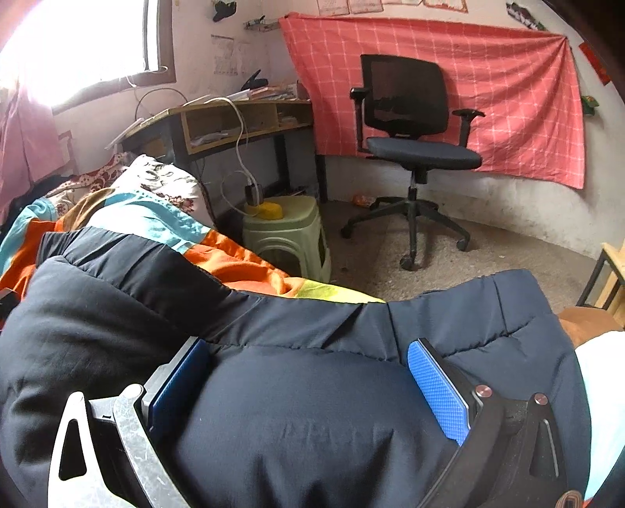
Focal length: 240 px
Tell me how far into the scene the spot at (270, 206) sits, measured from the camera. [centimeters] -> 71.9 cm
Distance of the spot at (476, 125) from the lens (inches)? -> 35.4 in
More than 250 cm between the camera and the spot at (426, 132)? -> nope
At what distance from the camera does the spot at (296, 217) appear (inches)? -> 28.2 in
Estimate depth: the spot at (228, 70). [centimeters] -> 92.7 cm
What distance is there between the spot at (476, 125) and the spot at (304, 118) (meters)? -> 0.967 m
